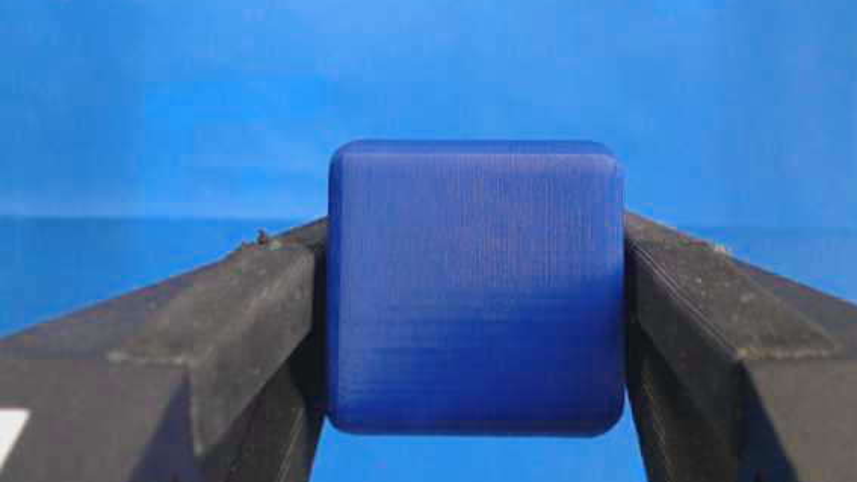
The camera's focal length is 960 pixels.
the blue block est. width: 1.7 inches
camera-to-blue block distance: 5.4 inches
